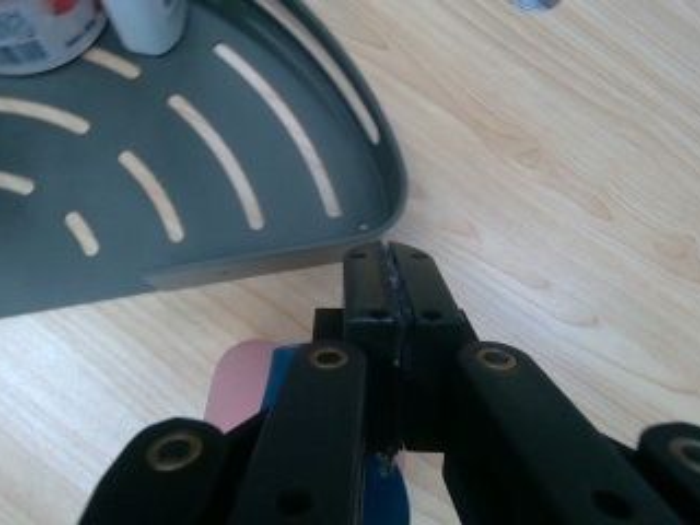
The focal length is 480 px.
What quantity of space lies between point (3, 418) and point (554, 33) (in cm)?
36.7

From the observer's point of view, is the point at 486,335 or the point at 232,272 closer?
the point at 232,272

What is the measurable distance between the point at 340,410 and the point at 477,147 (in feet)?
0.783

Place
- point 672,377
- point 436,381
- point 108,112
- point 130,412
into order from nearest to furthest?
1. point 436,381
2. point 130,412
3. point 108,112
4. point 672,377

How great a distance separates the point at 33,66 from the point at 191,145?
0.086 metres

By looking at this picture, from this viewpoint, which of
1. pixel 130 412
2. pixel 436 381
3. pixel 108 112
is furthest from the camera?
pixel 108 112

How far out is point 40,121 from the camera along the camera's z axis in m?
0.237

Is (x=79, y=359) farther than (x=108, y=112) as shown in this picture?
No

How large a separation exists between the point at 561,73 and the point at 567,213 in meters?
0.090

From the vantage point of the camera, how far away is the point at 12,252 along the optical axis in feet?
0.728

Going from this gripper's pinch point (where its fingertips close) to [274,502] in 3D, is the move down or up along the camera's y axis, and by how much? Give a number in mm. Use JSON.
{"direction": "down", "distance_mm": 16}

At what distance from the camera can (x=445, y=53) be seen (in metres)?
0.284

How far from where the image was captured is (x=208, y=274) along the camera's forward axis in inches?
8.48

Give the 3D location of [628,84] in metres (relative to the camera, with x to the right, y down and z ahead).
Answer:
(0.174, -0.111, 0.300)

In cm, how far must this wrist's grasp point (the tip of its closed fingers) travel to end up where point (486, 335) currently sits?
15.7

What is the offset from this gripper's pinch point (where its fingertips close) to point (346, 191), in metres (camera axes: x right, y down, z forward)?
(-0.007, -0.046, 0.141)

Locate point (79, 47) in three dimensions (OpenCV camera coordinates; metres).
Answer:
(-0.140, -0.112, 0.240)

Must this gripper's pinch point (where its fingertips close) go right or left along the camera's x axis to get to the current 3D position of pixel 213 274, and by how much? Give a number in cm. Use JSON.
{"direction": "left", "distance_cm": 6.8}

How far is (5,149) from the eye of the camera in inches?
9.10

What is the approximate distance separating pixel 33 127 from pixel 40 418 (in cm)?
14.4

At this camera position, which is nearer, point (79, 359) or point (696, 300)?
point (79, 359)

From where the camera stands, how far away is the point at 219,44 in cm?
26.0

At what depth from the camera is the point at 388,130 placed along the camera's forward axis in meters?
0.222

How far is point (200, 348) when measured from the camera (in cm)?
22.8

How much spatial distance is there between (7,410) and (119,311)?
0.064m

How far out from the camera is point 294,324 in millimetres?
236

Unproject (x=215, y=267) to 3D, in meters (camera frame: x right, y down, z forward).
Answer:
(-0.059, 0.002, 0.206)
